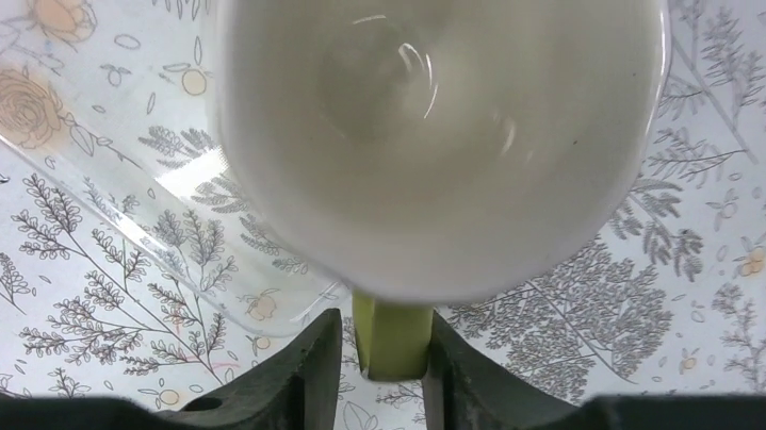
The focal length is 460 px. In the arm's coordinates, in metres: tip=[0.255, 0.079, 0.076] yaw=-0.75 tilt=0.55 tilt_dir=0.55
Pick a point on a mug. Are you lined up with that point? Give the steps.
Mug: at (347, 80)
Spot straight below the gripper: (379, 317)
Gap right in the picture ~ -0.005 m
Gap up in the picture ~ 0.073 m
Picture right, in the arm's axes = (cos(yaw), sin(yaw)) = (cos(-0.75), sin(-0.75)) = (0.732, -0.682)
Picture up, in the arm's axes = (-sin(yaw), cos(yaw)) = (0.682, 0.732)
Move = gap right * picture right + gap up * picture up = -0.005 * (0.732, -0.682) + 0.073 * (0.682, 0.732) = (0.046, 0.057) m
Target = tip + move = (0.255, 0.079) + (0.046, 0.057) = (0.301, 0.136) m
Distance to move = sqrt(0.046**2 + 0.057**2) = 0.073 m
Lined up (within 0.02 m)? 0.073 >= 0.02, so no
